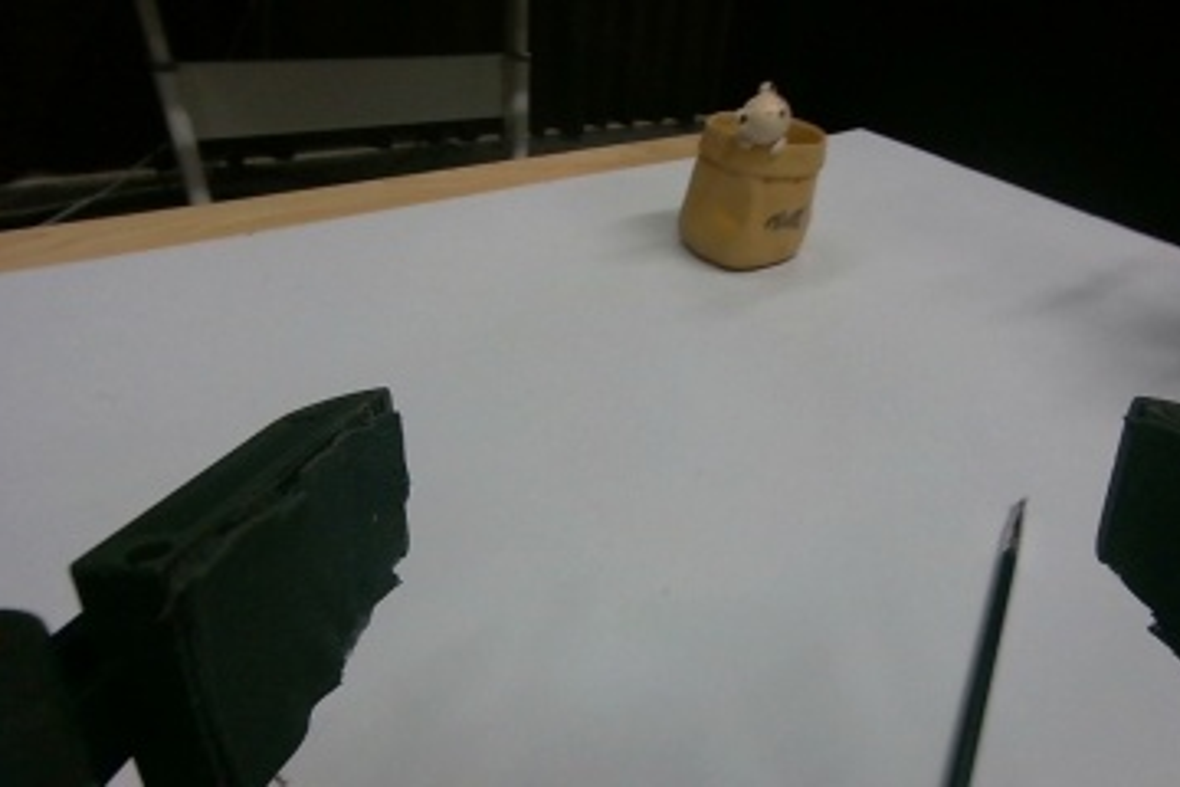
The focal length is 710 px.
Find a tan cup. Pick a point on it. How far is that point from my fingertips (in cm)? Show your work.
Where the fingertips would meet: at (749, 434), depth ≈ 11.2 cm
Tan cup: at (745, 211), depth ≈ 41.3 cm
Forward = object depth - fingertip depth = 41.3 - 11.2 = 30.1 cm
Right of the fingertips ≈ 2.7 cm
Down from the fingertips ≈ -11.2 cm
Total distance = sqrt(forward^2 + right^2 + down^2) = sqrt(30.1^2 + 2.7^2 + (-11.2)^2) = 32.2 cm
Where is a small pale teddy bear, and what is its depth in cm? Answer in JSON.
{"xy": [765, 116], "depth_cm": 37.8}
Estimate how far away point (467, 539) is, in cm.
23.8
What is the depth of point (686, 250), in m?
0.451
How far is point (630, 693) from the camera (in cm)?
20.2
